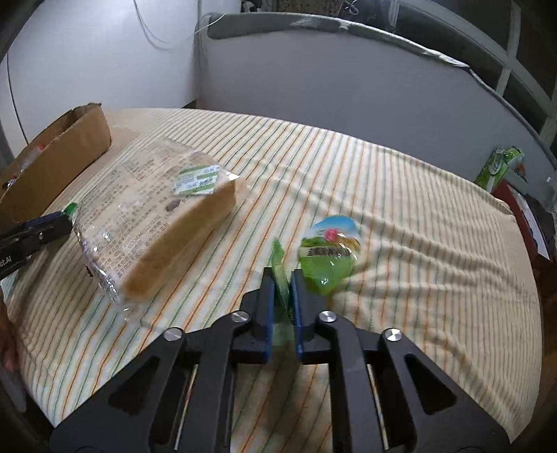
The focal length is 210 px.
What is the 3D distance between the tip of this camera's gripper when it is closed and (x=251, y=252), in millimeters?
26

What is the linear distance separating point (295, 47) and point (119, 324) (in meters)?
0.692

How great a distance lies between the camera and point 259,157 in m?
0.201

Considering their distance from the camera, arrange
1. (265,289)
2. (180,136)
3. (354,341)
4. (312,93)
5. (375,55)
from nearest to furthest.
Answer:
1. (354,341)
2. (265,289)
3. (180,136)
4. (375,55)
5. (312,93)

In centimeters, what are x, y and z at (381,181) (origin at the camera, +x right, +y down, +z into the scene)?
(10.1, -3.9, 19.2)

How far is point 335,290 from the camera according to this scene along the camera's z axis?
0.400 ft

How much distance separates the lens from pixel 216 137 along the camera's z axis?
8.79 inches

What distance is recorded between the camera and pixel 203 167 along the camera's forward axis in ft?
0.443

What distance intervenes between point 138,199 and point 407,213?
207 mm

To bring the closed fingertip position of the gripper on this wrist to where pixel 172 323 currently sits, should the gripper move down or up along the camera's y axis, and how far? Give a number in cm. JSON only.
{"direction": "down", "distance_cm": 2.1}

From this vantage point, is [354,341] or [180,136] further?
[180,136]

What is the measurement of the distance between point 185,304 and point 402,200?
195 mm

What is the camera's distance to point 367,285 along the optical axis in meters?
0.125

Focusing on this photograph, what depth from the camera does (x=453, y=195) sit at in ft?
0.629

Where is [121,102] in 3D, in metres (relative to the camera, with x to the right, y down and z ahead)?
(-0.393, -0.293, 0.364)

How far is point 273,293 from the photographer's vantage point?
0.096 meters

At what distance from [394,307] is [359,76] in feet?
2.024

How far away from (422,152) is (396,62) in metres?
0.315

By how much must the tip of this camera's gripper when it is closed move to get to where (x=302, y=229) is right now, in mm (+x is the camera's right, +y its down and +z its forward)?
(15, -31, 21)

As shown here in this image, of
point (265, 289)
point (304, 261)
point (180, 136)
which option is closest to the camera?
point (265, 289)

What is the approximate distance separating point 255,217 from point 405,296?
4.70 inches

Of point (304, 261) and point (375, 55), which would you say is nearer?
point (304, 261)

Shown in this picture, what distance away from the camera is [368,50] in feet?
1.355

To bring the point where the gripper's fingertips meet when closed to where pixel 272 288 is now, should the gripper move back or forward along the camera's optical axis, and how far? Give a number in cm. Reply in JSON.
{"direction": "back", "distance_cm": 3.0}

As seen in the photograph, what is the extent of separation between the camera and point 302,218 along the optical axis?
0.513ft

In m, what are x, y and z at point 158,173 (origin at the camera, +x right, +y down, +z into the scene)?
(-0.079, -0.031, 0.123)
